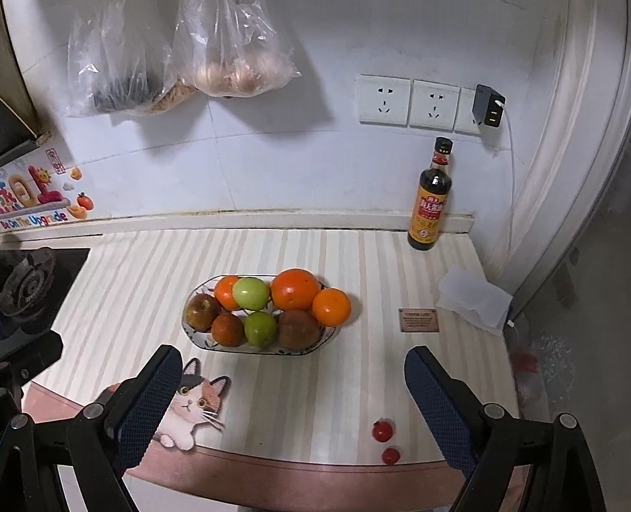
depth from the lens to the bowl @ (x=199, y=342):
46 cm
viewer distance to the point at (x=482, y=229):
65 cm
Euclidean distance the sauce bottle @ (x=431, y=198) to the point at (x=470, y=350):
28 cm
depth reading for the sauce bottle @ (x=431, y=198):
52 cm
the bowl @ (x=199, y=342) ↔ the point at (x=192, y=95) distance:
44 cm
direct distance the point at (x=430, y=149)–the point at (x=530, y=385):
58 cm
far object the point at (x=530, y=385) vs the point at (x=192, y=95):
the point at (x=530, y=385)
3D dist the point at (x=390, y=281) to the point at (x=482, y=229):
30 cm
